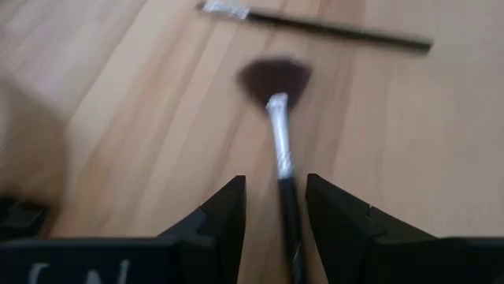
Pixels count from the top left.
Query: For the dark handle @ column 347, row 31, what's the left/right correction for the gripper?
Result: For the fingers to line up with the dark handle @ column 347, row 31, the hand should shift 36 mm to the right.
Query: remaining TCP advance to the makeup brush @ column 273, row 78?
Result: Projected onto the approach axis, the distance from the fingertips to the makeup brush @ column 273, row 78 comes to 26 mm.
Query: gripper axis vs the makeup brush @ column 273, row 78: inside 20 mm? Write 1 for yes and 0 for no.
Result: 0
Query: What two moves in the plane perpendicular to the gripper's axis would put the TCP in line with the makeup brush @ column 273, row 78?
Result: In gripper coordinates, pointing the fingers straight at the makeup brush @ column 273, row 78 calls for a shift of 1 mm to the left and 43 mm up.
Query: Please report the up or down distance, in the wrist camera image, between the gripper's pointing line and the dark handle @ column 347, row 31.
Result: From the hand camera's perspective, the dark handle @ column 347, row 31 is offset from the gripper centerline by 65 mm up.
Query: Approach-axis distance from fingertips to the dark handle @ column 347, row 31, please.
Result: Ignoring sideways offset, the dark handle @ column 347, row 31 is ahead of the fingertips along the gripper's axis by 42 mm.
